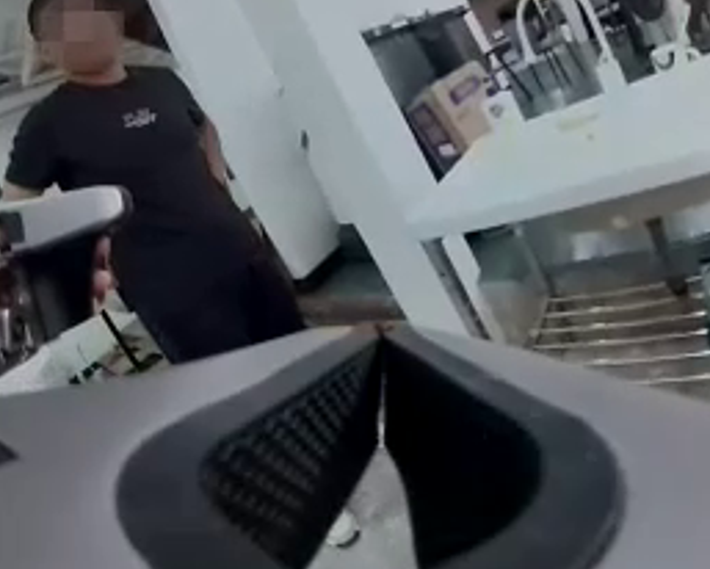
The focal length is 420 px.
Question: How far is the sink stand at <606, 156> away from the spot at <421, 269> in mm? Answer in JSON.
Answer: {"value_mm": 764}

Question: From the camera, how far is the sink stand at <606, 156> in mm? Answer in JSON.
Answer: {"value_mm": 644}

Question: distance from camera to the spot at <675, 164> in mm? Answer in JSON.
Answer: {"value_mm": 501}

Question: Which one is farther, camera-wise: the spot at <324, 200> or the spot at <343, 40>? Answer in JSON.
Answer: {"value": "spot at <324, 200>"}

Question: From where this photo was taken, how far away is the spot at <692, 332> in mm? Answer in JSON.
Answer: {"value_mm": 891}

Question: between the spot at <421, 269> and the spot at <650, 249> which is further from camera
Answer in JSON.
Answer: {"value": "spot at <421, 269>"}

